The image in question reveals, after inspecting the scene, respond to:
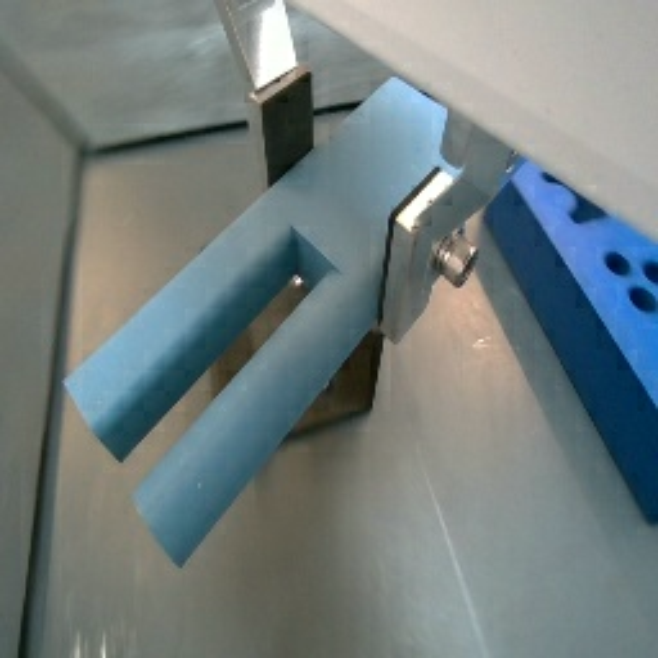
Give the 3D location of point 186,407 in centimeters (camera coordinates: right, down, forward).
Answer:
(-9.8, 4.3, 29.2)

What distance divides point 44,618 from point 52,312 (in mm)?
169

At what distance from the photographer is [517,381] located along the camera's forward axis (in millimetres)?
304

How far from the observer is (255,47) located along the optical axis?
0.14 meters

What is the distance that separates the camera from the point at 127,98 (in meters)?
0.42

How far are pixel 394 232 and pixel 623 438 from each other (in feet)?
0.81

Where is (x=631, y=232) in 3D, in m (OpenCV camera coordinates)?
(0.239, -0.056, 0.306)

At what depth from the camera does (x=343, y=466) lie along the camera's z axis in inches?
10.75

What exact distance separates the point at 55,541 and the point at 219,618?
11.2cm

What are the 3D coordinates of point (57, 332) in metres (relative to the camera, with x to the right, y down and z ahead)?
(-0.209, 0.002, 0.316)

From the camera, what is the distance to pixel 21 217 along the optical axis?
1.098ft

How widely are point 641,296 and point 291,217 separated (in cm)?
27.7

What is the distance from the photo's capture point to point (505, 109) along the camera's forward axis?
0.213ft

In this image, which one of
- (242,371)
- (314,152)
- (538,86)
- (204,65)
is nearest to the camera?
(538,86)

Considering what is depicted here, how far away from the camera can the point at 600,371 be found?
0.903 feet

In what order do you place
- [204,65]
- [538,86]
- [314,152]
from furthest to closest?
1. [204,65]
2. [314,152]
3. [538,86]

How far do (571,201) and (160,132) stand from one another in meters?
0.40

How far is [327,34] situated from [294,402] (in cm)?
42.1

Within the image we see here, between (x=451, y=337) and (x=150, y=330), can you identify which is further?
(x=451, y=337)

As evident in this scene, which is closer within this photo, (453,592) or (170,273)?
(453,592)

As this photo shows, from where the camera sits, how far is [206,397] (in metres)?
0.30

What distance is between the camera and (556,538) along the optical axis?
252 mm

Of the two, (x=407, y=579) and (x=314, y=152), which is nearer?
(x=314, y=152)
